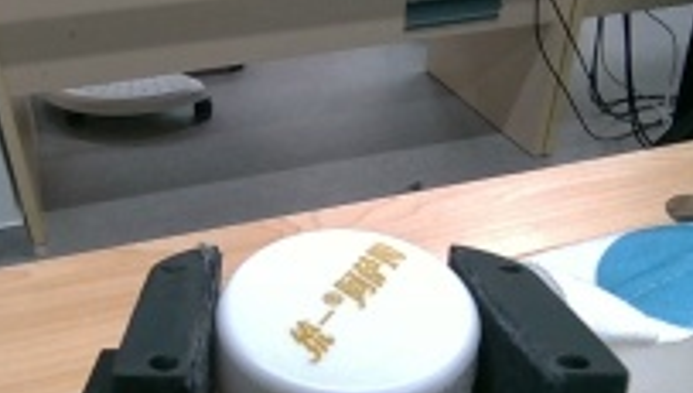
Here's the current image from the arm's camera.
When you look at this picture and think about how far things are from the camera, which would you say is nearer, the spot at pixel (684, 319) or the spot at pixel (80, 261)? spot at pixel (684, 319)
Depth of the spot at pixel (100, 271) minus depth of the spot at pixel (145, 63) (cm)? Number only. -95
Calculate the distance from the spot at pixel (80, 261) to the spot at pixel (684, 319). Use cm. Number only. 35
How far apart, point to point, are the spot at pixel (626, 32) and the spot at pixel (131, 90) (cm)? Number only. 119
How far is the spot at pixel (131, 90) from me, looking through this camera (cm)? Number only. 183
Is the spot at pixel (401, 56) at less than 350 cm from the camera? yes
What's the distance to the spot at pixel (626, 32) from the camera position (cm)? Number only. 185
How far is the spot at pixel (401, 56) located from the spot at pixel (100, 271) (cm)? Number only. 201
